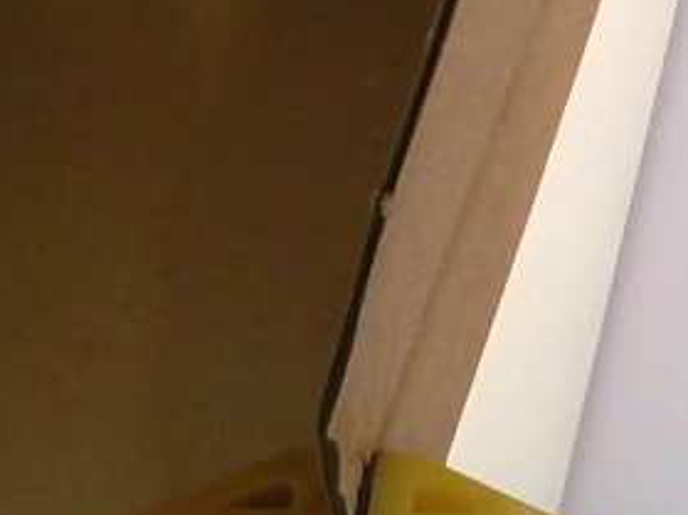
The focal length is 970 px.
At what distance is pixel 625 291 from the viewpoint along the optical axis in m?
0.622

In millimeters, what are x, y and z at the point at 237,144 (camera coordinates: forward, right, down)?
(125, -14, -15)

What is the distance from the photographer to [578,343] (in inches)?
23.15

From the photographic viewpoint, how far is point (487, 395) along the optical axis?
1.531ft

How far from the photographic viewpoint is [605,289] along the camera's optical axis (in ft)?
1.982

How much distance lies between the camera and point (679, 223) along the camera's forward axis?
0.580 metres

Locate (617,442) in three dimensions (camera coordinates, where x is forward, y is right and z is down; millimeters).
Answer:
(670, 186, 124)

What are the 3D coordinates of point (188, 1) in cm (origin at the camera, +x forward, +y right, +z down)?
(12.6, -2.1, -3.4)

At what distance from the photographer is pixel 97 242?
0.135 meters

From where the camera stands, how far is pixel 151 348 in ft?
0.434

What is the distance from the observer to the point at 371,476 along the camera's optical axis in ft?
0.285

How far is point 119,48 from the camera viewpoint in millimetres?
131
